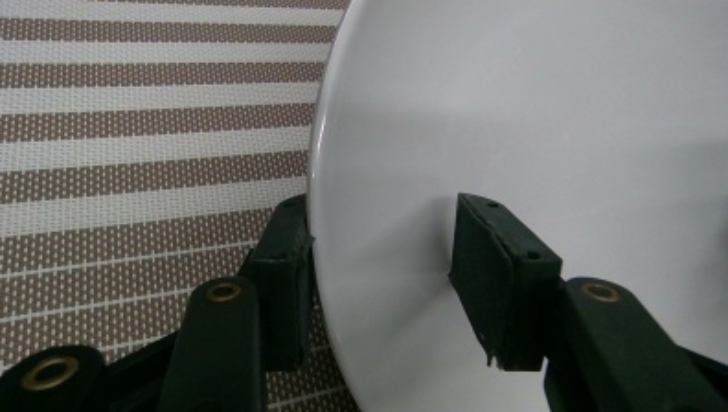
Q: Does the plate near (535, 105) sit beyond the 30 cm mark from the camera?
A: no
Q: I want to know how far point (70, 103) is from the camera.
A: It's about 13.8 cm away.
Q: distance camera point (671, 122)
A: Looks like 13.1 cm.
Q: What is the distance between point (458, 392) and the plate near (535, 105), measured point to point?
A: 8.2 cm
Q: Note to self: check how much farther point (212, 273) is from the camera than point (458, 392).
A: Roughly 3.1 cm.
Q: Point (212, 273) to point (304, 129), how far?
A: They're about 6.6 cm apart.
